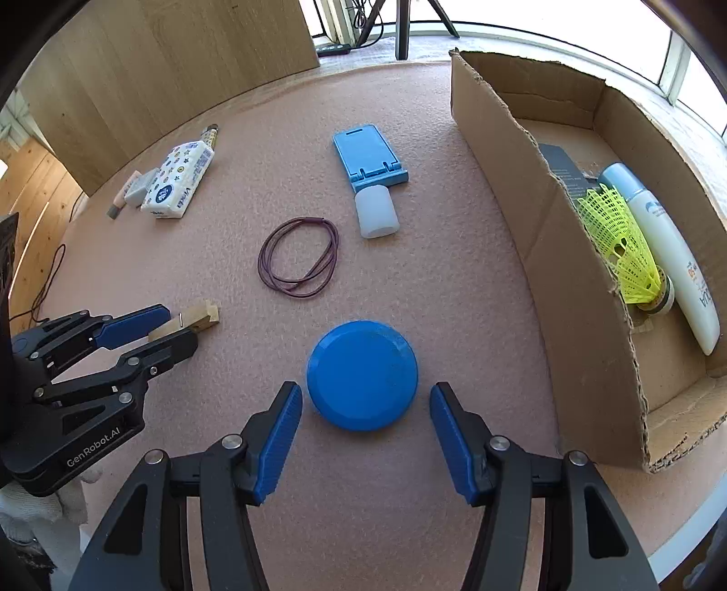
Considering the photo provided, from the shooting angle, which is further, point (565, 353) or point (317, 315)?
point (317, 315)

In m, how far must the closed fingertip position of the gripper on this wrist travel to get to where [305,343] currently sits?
0.041

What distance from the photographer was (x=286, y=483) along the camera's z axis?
0.119 meters

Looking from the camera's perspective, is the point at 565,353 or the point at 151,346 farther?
the point at 151,346

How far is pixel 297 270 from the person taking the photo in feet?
0.517

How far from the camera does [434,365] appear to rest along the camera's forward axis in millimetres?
127

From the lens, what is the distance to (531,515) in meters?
0.092

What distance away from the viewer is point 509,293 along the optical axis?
132 millimetres

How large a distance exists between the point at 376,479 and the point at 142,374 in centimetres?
12.5

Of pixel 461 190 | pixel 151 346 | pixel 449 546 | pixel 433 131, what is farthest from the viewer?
pixel 433 131

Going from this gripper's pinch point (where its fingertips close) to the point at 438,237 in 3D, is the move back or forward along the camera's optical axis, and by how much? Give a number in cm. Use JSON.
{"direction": "forward", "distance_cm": 2.0}

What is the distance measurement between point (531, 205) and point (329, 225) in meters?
0.113

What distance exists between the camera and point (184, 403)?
14.3 cm

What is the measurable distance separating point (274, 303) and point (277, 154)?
0.141m

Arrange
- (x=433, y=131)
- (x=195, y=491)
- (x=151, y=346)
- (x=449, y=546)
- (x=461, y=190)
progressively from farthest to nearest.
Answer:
(x=433, y=131), (x=461, y=190), (x=151, y=346), (x=449, y=546), (x=195, y=491)

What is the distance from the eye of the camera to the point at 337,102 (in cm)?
22.0

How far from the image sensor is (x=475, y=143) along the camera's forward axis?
0.152 meters

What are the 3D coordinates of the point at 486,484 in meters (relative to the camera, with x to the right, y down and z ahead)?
(0.034, 0.046, 0.062)

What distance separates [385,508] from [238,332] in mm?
123

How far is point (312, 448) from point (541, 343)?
0.124 m

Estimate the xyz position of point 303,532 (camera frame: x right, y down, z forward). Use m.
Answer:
(-0.031, 0.109, 0.109)

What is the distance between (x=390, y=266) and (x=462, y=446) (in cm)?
9.9

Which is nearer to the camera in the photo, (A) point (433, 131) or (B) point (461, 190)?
(B) point (461, 190)

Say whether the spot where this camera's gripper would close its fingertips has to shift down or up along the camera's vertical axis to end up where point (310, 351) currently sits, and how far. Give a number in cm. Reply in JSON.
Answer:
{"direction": "up", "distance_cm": 1.9}

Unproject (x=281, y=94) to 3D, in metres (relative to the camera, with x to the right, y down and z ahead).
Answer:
(-0.102, -0.271, 0.253)

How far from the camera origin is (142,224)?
219 millimetres

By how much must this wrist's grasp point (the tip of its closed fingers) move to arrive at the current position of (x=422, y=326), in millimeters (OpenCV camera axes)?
(27, -32, 5)
